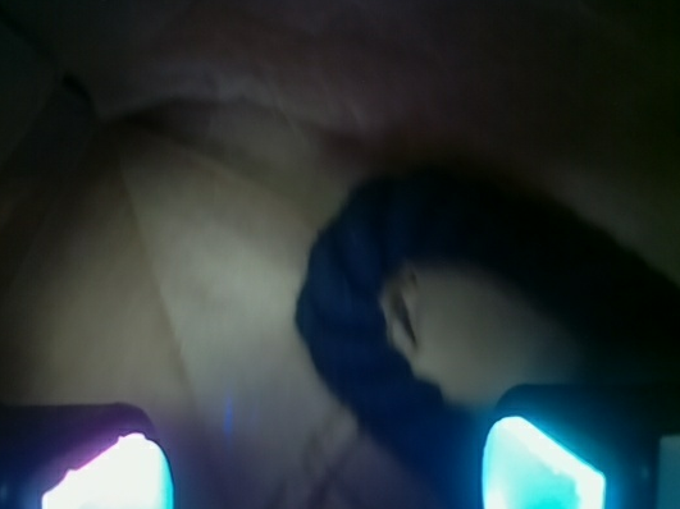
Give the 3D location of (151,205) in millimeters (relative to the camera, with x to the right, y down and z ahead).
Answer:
(-47, -13, 103)

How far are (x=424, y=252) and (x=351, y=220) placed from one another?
0.02 metres

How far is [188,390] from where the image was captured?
97mm

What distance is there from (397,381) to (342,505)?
0.106 feet

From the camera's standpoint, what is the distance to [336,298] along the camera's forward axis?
0.337 ft

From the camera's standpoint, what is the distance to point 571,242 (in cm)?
10.8

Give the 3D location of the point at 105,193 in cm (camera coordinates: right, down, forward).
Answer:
(-5.9, -1.6, 10.2)

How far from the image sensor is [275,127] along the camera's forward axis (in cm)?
10.6

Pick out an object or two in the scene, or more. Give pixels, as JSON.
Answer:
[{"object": "blue rope", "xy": [356, 319]}]

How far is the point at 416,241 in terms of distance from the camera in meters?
0.11

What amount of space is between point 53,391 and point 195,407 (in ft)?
0.12

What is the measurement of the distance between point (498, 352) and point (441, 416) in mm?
21

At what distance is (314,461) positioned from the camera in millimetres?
97

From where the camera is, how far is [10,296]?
9.6 cm

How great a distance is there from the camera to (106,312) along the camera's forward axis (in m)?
0.10
